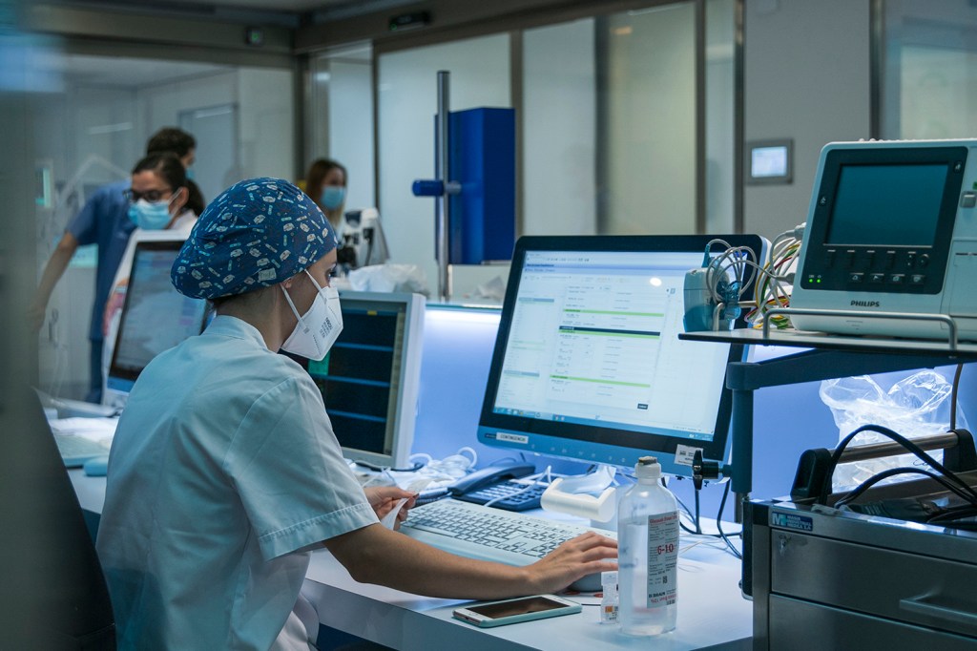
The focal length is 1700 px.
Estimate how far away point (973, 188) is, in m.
2.41
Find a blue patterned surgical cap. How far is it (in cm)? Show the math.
Location: (252, 241)
Edge pixels: (170, 278), (319, 209)
Apparent size = √((319 − 170)² + (278 − 209)²) = 164 px
Actual size ≈ 26.2 cm
Distance = focal length × actual size ÷ apparent size = 1700 × 26.2 ÷ 164 = 271.6 cm
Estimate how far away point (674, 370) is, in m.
2.99
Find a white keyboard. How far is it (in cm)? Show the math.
Location: (488, 531)
Edge pixels: (401, 525), (615, 536)
Apparent size = √((615 − 401)² + (536 − 525)²) = 214 px
Actual size ≈ 37.3 cm
Distance = focal length × actual size ÷ apparent size = 1700 × 37.3 ÷ 214 = 296.3 cm
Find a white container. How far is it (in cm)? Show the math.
Location: (647, 555)
Edge pixels: (647, 635), (649, 456)
Apparent size = √((649 − 647)² + (635 − 456)²) = 179 px
Actual size ≈ 26.5 cm
Distance = focal length × actual size ÷ apparent size = 1700 × 26.5 ÷ 179 = 251.7 cm
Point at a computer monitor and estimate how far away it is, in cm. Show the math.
Location: (607, 355)
Edge pixels: (509, 279), (728, 447)
Apparent size = √((728 − 509)² + (447 − 279)²) = 276 px
Actual size ≈ 50.5 cm
Distance = focal length × actual size ÷ apparent size = 1700 × 50.5 ÷ 276 = 311.1 cm
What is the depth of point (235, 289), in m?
2.73
